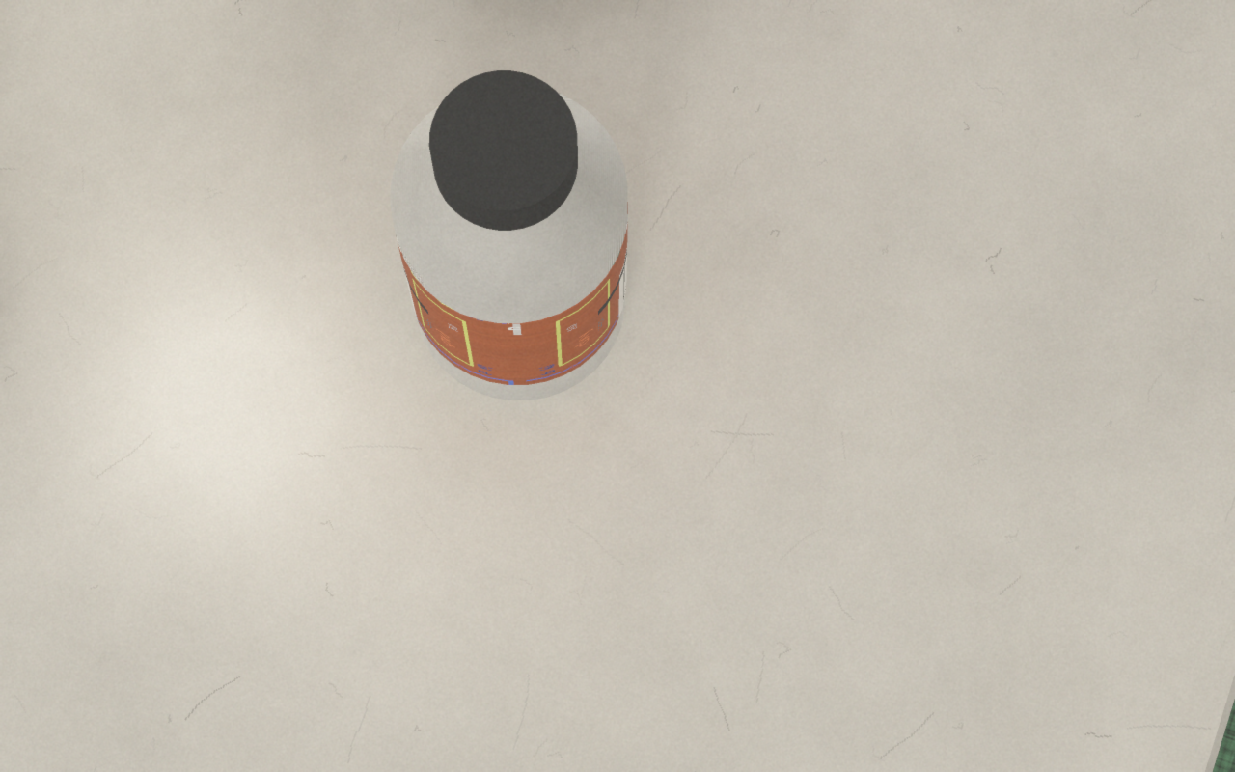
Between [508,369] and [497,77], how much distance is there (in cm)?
9.2

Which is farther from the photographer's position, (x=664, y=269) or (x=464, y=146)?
(x=664, y=269)

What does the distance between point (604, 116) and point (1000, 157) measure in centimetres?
9.8

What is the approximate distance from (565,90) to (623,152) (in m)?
0.022

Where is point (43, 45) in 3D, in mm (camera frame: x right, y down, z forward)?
(-142, -84, 680)

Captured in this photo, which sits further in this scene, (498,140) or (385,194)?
(385,194)

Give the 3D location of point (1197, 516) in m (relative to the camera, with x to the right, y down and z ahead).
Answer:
(0.137, 0.031, 0.651)

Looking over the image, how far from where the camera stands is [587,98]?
2.222ft

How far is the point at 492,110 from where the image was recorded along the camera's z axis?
0.556 m

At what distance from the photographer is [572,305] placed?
0.593m

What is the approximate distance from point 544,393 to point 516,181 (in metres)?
0.110

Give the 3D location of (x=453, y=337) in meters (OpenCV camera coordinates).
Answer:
(-0.037, -0.011, 0.617)

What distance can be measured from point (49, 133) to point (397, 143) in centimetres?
8.5

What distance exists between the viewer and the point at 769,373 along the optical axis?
660 mm

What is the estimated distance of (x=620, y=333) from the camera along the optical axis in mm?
662

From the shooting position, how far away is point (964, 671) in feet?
2.106

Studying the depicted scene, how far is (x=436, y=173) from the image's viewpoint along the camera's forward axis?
554mm

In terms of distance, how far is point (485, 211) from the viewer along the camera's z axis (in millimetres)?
553

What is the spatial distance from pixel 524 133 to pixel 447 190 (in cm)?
1.9

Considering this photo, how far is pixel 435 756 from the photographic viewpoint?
636mm

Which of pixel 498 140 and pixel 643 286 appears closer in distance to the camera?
pixel 498 140
